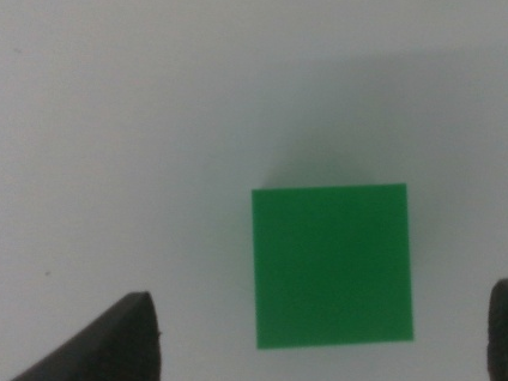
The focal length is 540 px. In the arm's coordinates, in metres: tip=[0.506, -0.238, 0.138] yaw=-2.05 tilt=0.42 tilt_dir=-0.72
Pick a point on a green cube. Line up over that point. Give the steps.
Green cube: pixel (331, 248)
Where the gripper would land: (309, 297)
Gap right in the picture ≈ 0.008 m
Gap up in the picture ≈ 0.014 m
Picture right, in the arm's axes = (cos(yaw), sin(yaw)) = (cos(-2.05), sin(-2.05)) = (-0.461, -0.887)
Picture up, in the arm's axes = (-sin(yaw), cos(yaw)) = (0.887, -0.461)
Move = gap right * picture right + gap up * picture up = 0.008 * (-0.461, -0.887) + 0.014 * (0.887, -0.461) = (0.009, -0.014) m
Target = tip + move = (0.506, -0.238) + (0.009, -0.014) = (0.515, -0.252) m
Length of the move = sqrt(0.009^2 + (-0.014)^2) = 0.017 m
Already lined up (within 0.02 m)? 0.017 < 0.02, so yes
